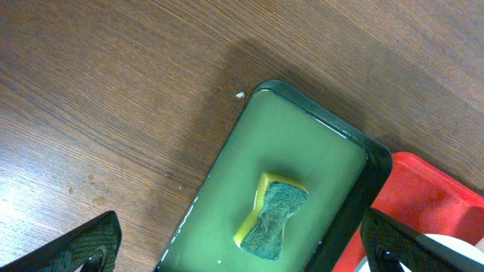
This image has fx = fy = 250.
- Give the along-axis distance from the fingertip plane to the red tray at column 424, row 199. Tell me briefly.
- Approx. 0.199 m.
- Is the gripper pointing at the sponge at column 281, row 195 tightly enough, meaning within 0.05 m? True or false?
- false
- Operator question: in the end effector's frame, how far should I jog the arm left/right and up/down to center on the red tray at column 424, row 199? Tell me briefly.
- The gripper should go 0.257 m right and 0.158 m down.
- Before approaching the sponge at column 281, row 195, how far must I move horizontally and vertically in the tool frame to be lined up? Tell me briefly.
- Move the gripper 0.045 m right and 0.111 m down.
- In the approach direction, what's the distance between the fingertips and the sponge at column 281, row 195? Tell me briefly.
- Around 0.150 m forward.
